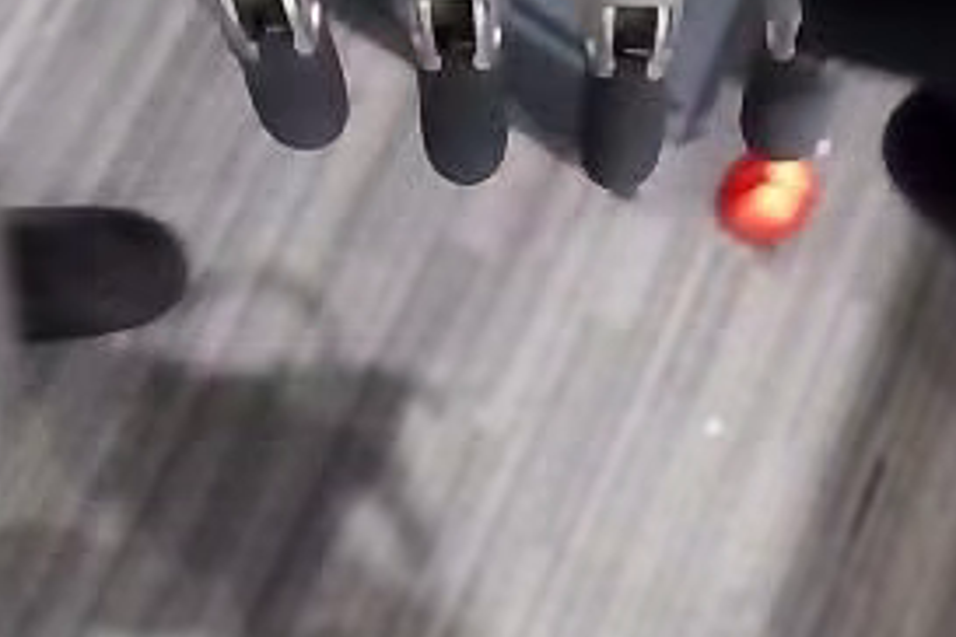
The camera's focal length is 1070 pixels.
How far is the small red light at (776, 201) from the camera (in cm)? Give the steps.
Real span: about 6.2 cm
Opposite edges: (719, 201), (814, 201)
Span in the image = 814 - 719 = 95 px
Distance = focal length * real span / span in the image = 1070 * 6.2 / 95 = 69.8 cm
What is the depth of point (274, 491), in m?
0.617
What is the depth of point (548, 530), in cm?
68.3
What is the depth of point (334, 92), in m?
0.155
